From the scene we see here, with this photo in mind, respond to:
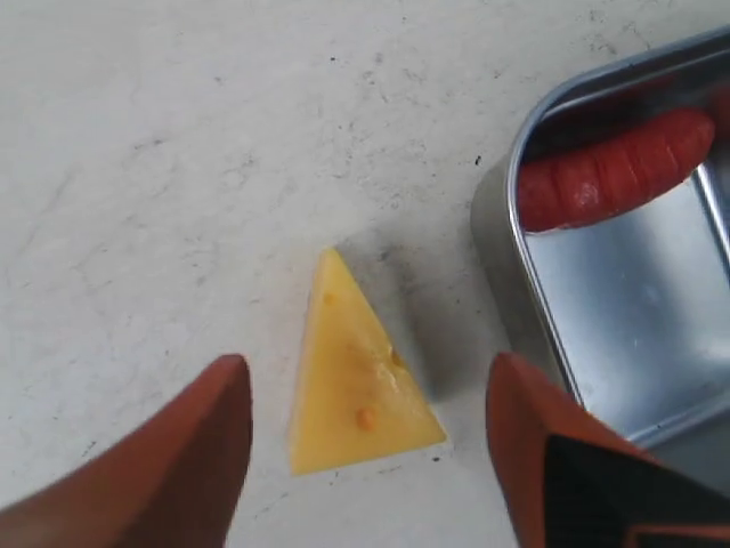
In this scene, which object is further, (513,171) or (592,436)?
(513,171)

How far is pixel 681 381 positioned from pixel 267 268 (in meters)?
0.172

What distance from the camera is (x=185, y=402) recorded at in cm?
9.4

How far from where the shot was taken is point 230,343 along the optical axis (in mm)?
200

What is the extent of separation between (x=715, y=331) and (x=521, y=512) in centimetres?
17.8

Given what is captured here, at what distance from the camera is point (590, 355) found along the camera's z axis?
223 millimetres

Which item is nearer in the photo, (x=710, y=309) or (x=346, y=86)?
(x=346, y=86)

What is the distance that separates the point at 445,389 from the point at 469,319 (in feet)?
0.093

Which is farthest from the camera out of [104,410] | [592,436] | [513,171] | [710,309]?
[710,309]

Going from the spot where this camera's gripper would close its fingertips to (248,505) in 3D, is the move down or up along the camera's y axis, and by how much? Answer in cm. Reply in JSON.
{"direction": "down", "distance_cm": 5.8}

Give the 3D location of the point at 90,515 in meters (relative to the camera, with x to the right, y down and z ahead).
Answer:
(-0.031, 0.030, 0.064)

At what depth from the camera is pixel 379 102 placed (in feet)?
0.708

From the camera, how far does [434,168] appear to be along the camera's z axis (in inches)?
8.58

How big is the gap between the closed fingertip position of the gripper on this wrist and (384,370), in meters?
0.055

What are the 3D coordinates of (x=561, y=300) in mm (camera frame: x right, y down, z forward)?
(78, 21, 223)

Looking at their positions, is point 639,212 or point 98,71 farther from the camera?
point 639,212

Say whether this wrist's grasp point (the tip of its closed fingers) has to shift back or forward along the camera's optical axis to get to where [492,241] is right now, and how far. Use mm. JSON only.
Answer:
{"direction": "forward", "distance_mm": 67}

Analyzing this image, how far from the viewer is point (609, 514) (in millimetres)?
66

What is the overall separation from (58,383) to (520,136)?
0.167m

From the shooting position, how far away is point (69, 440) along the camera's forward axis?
7.41 inches

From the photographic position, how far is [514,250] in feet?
0.518

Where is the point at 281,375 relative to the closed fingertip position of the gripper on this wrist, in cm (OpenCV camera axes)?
(-3.1, 1.4, 8.2)

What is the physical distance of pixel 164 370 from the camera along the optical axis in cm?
19.5

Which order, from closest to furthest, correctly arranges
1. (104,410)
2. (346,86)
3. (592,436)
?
(592,436) < (104,410) < (346,86)

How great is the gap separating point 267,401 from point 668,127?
7.04 inches

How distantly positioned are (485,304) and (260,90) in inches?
4.61

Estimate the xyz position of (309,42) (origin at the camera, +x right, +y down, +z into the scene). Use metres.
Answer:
(-0.020, -0.077, 0.212)
